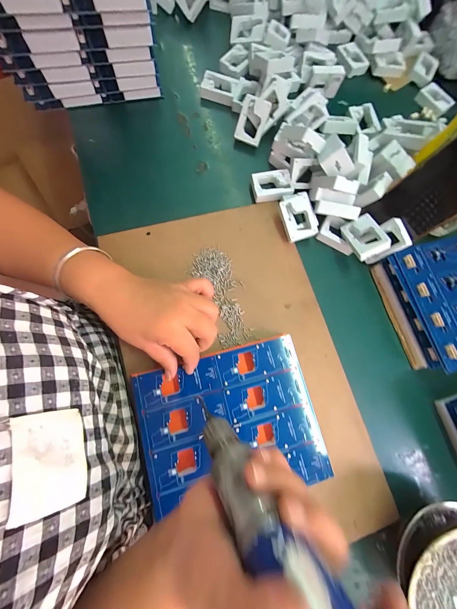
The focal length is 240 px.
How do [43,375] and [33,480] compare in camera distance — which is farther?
[43,375]

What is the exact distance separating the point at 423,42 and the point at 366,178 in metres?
0.36

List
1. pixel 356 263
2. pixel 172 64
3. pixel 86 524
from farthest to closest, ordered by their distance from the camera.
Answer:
pixel 172 64 → pixel 356 263 → pixel 86 524

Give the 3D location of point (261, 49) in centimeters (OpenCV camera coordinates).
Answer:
(5.6, -42.5, 40.1)

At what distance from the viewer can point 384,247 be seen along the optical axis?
0.31 m

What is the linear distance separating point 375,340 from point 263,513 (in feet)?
0.96

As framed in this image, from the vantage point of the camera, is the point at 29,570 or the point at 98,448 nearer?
the point at 29,570

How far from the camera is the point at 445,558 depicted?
0.831ft

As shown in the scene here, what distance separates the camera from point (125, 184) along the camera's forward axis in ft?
1.19

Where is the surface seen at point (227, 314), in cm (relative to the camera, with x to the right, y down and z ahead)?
(-0.2, 1.4, 31.4)

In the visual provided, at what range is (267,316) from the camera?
32.1 centimetres

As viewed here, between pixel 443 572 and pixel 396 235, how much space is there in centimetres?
37.4

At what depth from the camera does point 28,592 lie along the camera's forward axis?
126 millimetres

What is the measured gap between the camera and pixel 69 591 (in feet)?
0.48

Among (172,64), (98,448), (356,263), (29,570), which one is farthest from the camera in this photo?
(172,64)

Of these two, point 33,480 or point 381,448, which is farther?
point 381,448

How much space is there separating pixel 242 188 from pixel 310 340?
0.791 ft

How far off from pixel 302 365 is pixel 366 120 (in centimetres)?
42.6

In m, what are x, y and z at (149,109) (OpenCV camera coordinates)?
(-0.129, -0.317, 0.392)

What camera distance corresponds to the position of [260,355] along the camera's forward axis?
290 millimetres

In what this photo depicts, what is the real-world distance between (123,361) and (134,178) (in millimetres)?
267

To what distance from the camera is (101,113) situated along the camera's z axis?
386mm

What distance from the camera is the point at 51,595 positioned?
0.14m
